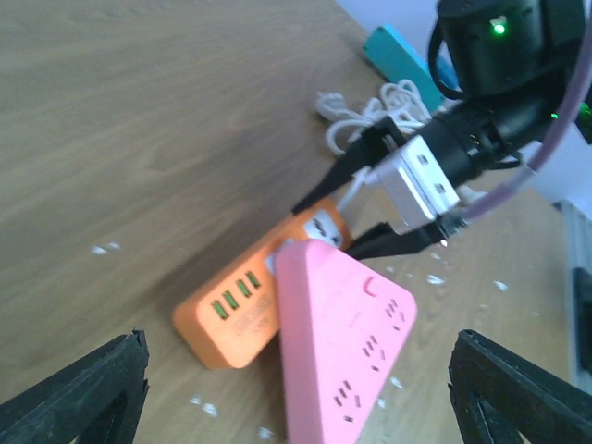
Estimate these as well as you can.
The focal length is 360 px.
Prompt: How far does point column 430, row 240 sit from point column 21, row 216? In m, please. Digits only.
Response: 0.255

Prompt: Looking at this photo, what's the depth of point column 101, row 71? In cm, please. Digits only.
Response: 31.7

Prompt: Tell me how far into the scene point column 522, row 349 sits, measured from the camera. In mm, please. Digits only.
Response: 404

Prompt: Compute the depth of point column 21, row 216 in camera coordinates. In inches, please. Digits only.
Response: 8.9

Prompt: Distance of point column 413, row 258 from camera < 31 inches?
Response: Yes.

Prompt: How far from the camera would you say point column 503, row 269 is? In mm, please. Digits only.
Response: 473

